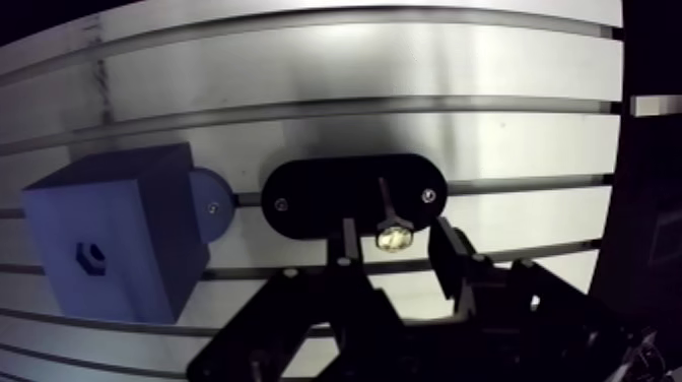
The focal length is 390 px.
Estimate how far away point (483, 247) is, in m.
0.233
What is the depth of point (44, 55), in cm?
19.1
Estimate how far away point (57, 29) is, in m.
0.186
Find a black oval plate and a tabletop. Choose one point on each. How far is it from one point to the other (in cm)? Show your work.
Black oval plate: at (314, 193), depth ~ 21.2 cm
Tabletop: at (406, 72), depth ~ 19.8 cm
Difference in the image plane ~ 8.1 cm
Depth difference = 21.2 - 19.8 = 1.4 cm
Distance = sqrt(difference in the image plane**2 + depth difference**2) = sqrt(8.1**2 + 1.4**2) = 8.2 cm
